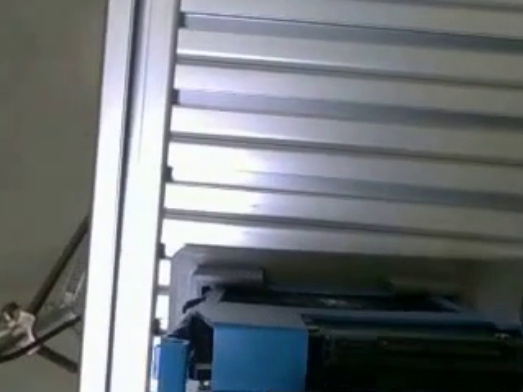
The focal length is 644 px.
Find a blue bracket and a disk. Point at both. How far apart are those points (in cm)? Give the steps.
Blue bracket: pixel (256, 358), depth ≈ 17.5 cm
Disk: pixel (410, 358), depth ≈ 18.0 cm
Offset across the image ≈ 4.3 cm
Depth offset = 18.0 - 17.5 = 0.5 cm
Straight-line distance = √(offset across the image² + depth offset²) = √(4.3² + 0.5²) = 4.3 cm
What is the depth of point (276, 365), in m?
0.175
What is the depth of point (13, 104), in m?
1.140
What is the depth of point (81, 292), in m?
1.041
